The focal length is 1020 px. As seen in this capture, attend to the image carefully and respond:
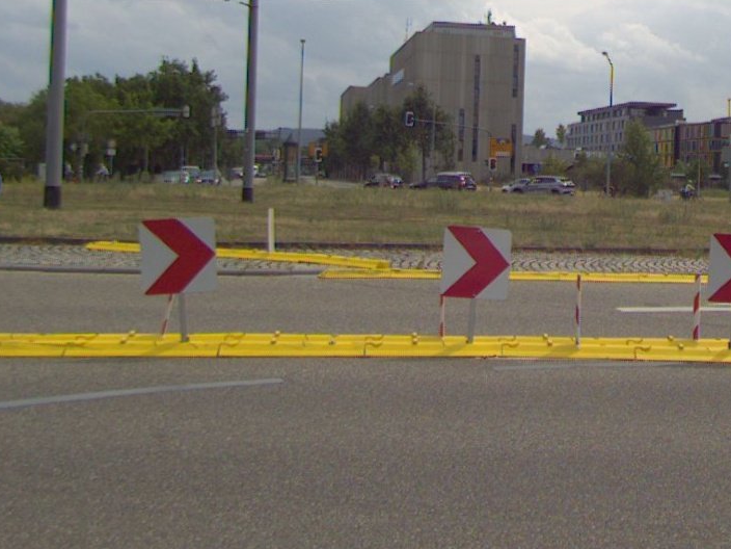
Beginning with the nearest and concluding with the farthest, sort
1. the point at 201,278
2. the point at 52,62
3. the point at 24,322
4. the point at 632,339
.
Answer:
the point at 201,278 → the point at 632,339 → the point at 24,322 → the point at 52,62

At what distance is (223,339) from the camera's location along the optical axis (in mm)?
8295

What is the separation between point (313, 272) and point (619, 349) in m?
5.35

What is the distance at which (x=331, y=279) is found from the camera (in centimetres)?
1193

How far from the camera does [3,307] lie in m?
9.97

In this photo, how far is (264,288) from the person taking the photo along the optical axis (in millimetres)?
11370

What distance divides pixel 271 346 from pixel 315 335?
79cm

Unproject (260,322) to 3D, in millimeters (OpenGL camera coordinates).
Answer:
(-841, -378, -9086)

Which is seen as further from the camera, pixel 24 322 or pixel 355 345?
pixel 24 322

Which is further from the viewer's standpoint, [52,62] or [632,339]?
[52,62]

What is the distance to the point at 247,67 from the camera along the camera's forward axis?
31563 millimetres

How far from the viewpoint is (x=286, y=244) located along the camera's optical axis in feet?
46.5

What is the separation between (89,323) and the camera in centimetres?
916

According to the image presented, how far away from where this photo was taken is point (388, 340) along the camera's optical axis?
8.30 metres

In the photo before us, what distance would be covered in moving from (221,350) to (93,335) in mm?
1042

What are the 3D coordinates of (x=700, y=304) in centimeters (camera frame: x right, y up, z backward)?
(251, -24, -744)

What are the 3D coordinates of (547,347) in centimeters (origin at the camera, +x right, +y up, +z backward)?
(138, -54, -767)

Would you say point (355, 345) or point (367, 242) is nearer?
point (355, 345)

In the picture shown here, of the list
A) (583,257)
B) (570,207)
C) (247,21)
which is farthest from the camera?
(247,21)

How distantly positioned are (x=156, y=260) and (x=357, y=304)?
128 inches

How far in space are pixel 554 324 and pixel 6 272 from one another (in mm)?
6432

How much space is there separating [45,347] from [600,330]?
14.2ft

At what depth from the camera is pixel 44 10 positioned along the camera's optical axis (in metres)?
23.3
